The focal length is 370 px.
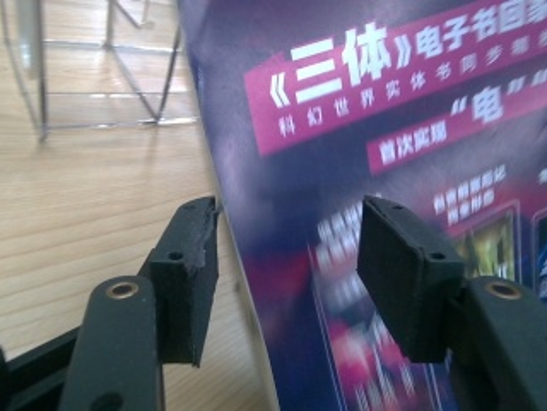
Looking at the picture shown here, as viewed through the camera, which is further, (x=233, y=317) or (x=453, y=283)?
(x=233, y=317)

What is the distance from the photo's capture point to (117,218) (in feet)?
0.66

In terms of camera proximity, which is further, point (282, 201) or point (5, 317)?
point (5, 317)

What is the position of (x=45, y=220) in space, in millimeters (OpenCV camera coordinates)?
(-117, 7, 182)

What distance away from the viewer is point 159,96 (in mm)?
297

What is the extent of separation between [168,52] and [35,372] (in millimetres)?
356

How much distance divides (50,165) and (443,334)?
217mm

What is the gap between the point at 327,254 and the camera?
13.1 cm

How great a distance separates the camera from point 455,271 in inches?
2.60

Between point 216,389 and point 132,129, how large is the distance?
0.594 feet

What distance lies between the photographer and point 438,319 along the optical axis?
0.223 feet

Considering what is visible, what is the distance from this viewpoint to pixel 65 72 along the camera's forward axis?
27.3 centimetres

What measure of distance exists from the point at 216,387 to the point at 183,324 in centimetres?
10.5

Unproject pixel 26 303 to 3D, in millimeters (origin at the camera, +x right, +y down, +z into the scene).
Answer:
(-106, 42, 152)

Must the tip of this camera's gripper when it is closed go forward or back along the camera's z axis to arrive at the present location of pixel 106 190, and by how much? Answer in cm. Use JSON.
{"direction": "forward", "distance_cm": 9.6}

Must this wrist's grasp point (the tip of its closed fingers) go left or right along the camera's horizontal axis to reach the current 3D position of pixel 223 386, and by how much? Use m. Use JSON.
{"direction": "left", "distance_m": 0.025}

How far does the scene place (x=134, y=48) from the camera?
339 mm

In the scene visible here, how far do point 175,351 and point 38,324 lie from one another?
11.1cm

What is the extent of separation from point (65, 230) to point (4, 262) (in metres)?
0.03

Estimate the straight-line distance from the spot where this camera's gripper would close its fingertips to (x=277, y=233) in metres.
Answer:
0.008

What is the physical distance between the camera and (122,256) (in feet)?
0.61

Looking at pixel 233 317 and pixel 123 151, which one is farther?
pixel 123 151

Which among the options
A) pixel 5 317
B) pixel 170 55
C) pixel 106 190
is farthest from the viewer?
pixel 170 55

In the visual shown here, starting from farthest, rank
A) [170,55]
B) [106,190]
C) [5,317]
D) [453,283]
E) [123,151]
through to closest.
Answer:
[170,55]
[123,151]
[106,190]
[5,317]
[453,283]

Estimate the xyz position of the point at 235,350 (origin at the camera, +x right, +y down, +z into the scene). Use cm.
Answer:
(-1.8, 6.8, 17.3)

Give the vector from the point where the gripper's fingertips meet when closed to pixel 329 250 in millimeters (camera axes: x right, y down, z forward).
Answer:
(16, 8, 17)

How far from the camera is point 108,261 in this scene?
0.18 metres
